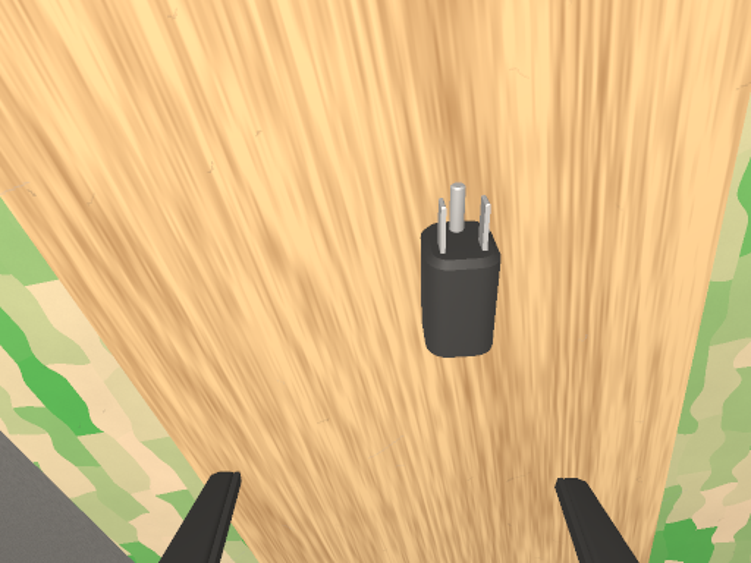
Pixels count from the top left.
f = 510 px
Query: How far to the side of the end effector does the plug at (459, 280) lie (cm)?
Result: Right by 1.9 cm
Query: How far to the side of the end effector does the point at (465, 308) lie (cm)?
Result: Right by 2.2 cm
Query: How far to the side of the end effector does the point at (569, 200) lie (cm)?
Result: Right by 5.8 cm
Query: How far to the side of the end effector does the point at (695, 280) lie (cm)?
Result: Right by 11.3 cm
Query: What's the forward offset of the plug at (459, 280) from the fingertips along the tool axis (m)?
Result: 0.041 m
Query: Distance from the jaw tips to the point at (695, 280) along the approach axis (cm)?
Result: 7.3 cm
